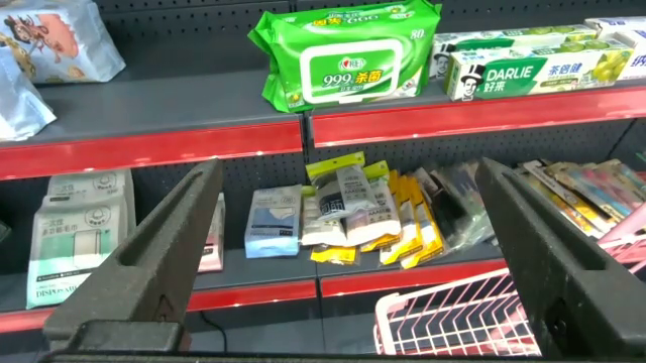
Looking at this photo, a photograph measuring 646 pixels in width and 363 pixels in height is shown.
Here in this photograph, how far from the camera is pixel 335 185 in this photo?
803 millimetres

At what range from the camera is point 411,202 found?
0.804m

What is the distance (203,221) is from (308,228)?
25.79 inches

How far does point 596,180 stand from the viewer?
843mm

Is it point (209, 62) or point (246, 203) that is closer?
point (209, 62)

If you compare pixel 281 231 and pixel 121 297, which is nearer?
pixel 121 297

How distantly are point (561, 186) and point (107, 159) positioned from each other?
0.965m

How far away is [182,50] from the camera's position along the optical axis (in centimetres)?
58.3

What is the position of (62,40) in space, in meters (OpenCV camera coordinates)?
(-0.362, -0.197, 0.458)

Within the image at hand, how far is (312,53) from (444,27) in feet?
1.331

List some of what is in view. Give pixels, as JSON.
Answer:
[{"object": "pink wire cart", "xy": [453, 313]}]

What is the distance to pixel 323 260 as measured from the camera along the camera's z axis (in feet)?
2.450

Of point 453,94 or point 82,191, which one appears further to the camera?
point 82,191

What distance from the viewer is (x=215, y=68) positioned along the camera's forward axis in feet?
1.743

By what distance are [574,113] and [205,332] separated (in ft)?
3.546

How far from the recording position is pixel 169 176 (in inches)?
33.62

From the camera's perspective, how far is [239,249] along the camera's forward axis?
77.4cm

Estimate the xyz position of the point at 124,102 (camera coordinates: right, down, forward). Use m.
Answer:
(-0.278, -0.112, 0.462)
